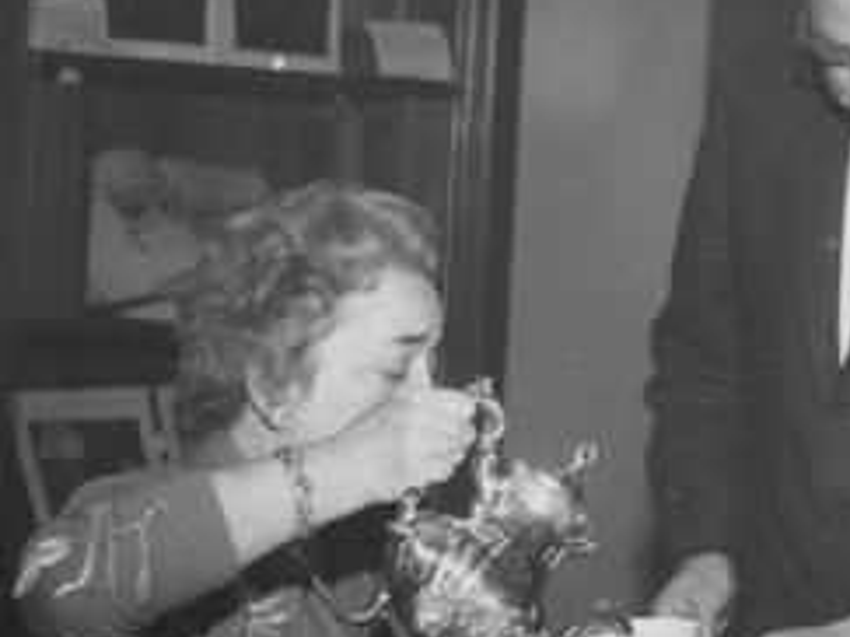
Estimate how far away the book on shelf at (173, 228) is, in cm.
367.6
